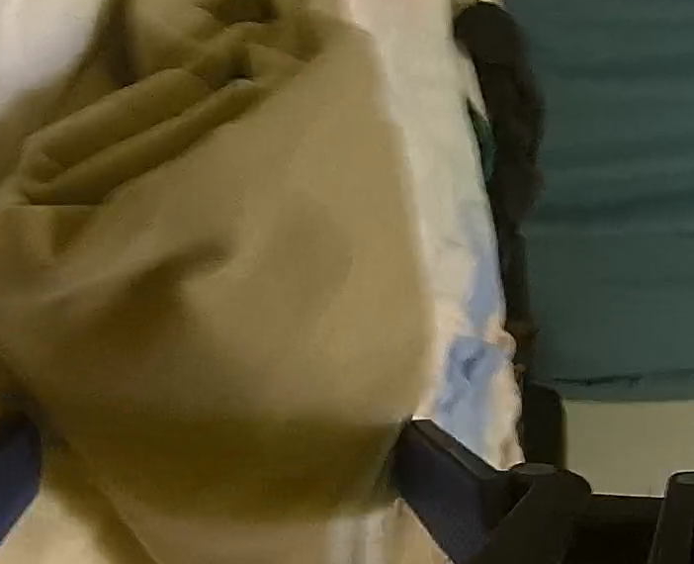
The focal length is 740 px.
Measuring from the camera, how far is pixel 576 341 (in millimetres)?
2155

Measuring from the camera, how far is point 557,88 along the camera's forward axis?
173.3 centimetres

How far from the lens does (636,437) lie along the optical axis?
2171mm

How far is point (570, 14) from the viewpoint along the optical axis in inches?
63.82

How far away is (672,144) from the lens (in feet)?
5.705

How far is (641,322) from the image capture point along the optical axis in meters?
2.062

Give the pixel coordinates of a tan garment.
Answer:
(214,259)

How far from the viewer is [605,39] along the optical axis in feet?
5.367
